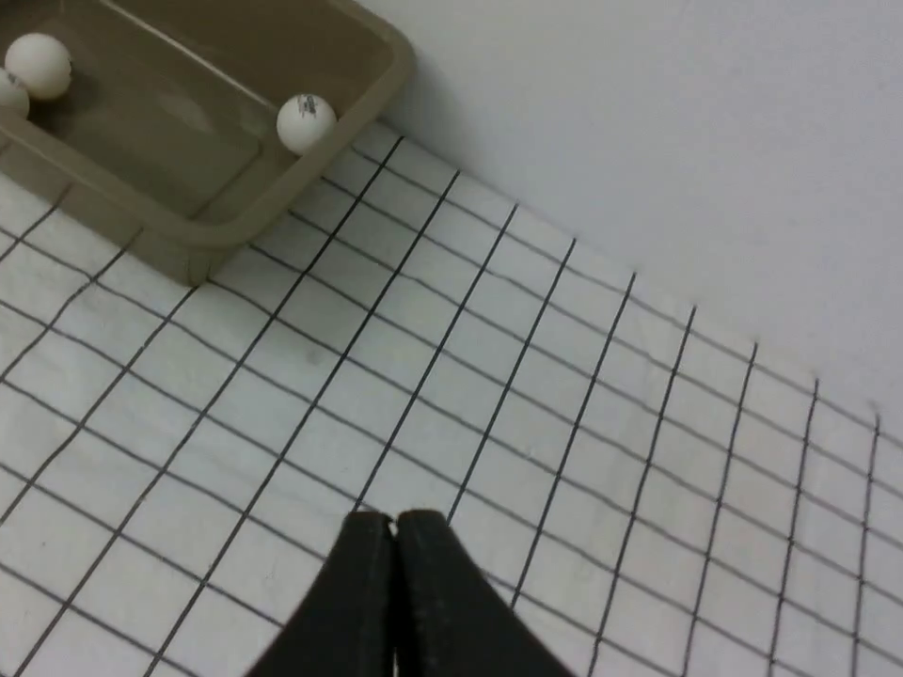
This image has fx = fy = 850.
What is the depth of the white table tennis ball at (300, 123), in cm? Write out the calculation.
Physical size: about 3.9 cm
Endpoints: (281, 142), (324, 100)
Size in pixels = sqrt((324 - 281)^2 + (142 - 100)^2) = 60 px
Depth = focal length * physical size / size in pixels = 850 * 3.9 / 60 = 55.2 cm
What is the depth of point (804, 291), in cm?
55.1
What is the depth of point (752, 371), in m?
0.58
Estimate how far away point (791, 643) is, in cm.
47.7
